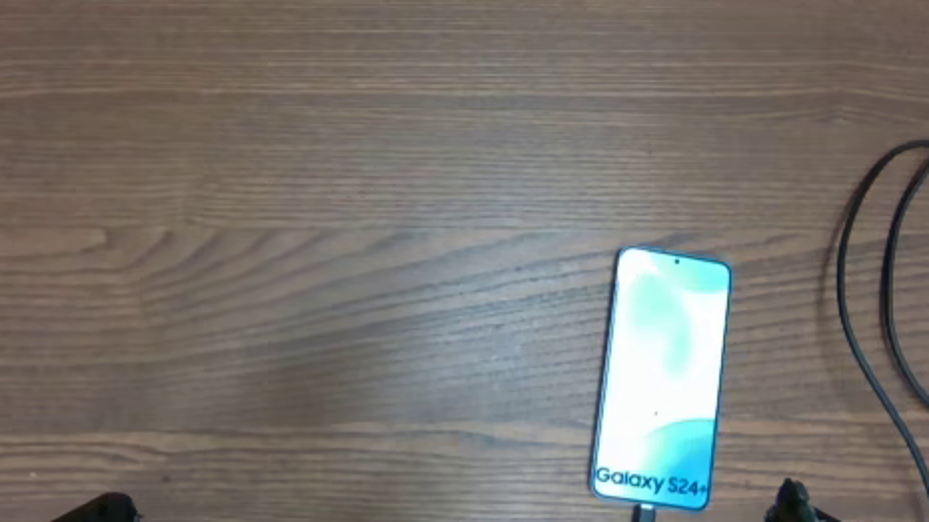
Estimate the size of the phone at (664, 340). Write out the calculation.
True size ≈ 15.8 cm
Edge pixels: (648, 503), (674, 252)
Size in the image = √((674 − 648)² + (503 − 252)²) = 252 px
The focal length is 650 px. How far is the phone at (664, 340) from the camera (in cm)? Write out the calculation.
Depth = focal length × true size / size in the image = 650 × 15.8 / 252 = 40.8 cm
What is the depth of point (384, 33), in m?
0.426
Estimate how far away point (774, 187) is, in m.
0.438
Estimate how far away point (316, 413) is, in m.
0.392
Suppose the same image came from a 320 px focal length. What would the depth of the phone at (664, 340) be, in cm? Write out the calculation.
Depth = focal length × true size / size in the image = 320 × 15.8 / 252 = 20.1 cm
